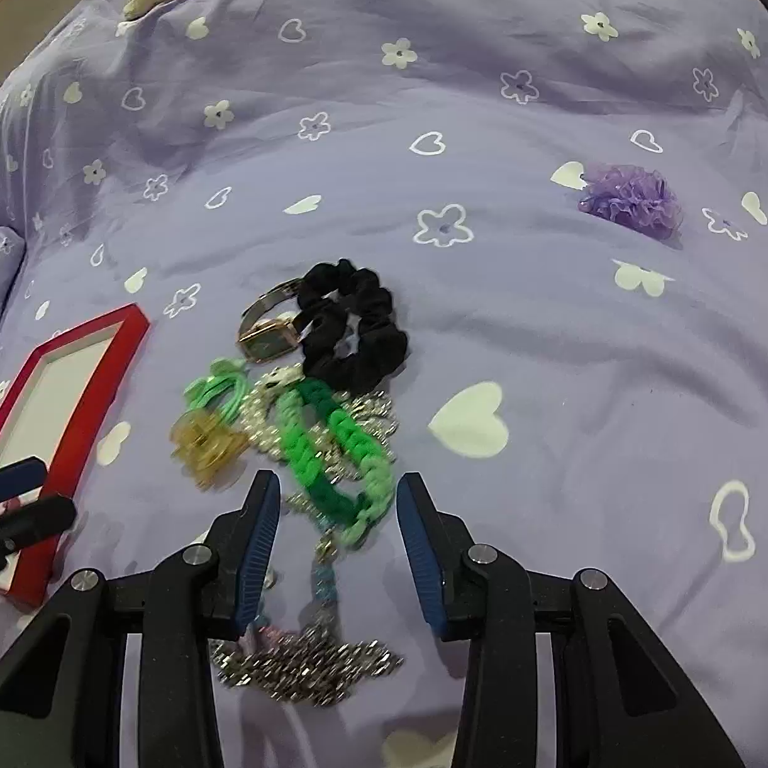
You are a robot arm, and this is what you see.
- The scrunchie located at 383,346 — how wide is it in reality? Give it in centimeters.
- 4.8 cm
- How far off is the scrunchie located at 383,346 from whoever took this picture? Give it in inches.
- 7.5 in
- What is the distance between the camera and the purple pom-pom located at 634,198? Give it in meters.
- 0.180 m
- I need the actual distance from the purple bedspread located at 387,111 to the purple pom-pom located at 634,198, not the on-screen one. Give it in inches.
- 11.5 in
